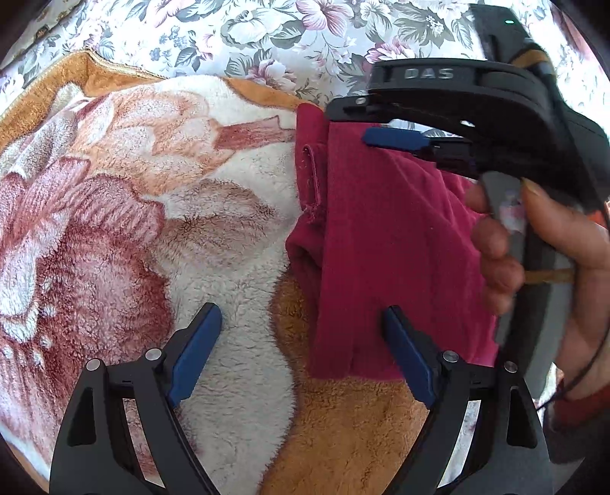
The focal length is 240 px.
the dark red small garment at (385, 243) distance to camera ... 13.7 centimeters
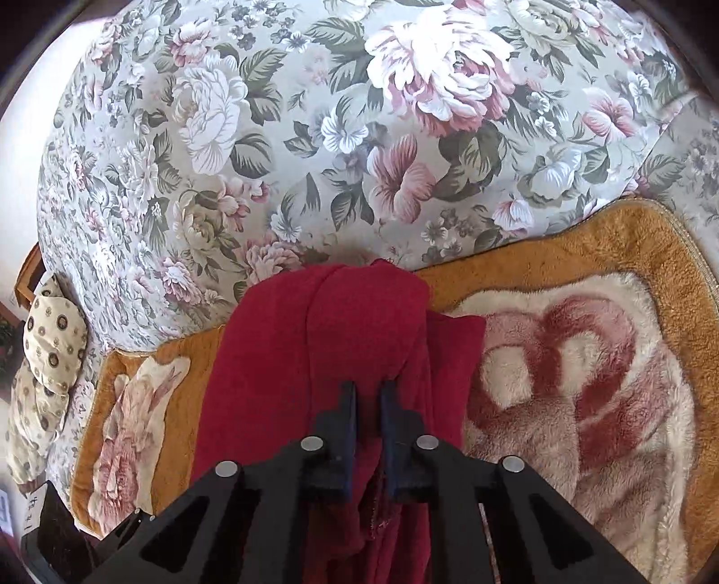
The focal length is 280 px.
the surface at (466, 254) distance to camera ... 22.9 centimeters
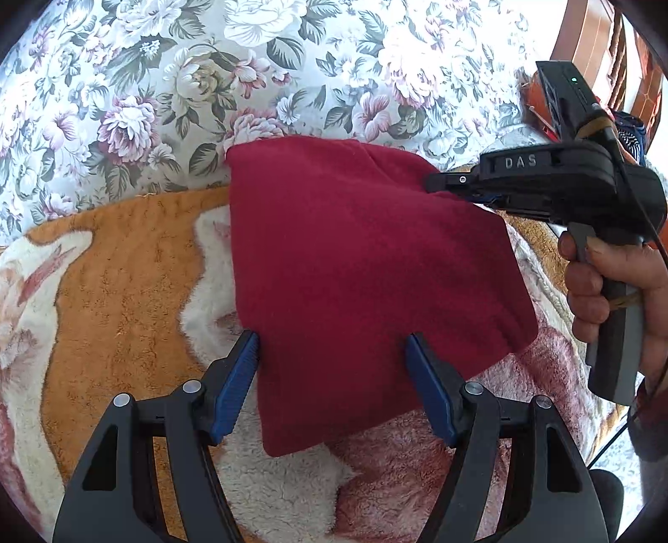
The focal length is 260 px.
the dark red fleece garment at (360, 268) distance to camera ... 14.0 centimeters
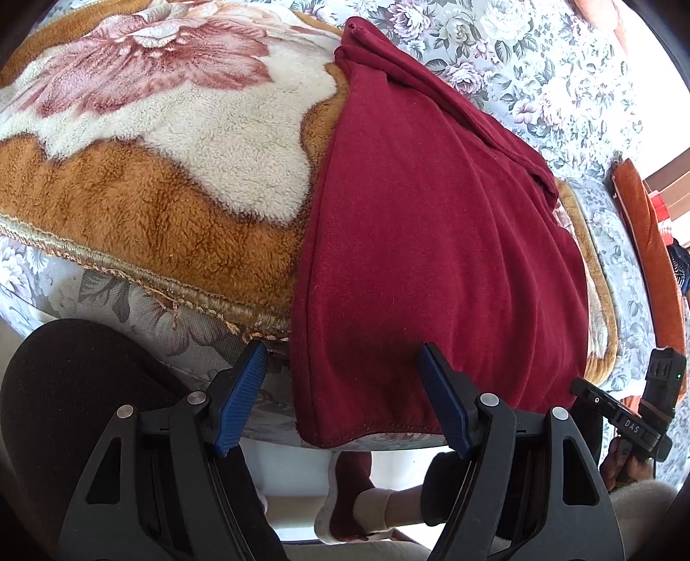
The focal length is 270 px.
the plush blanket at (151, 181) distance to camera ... 8.7 centimeters
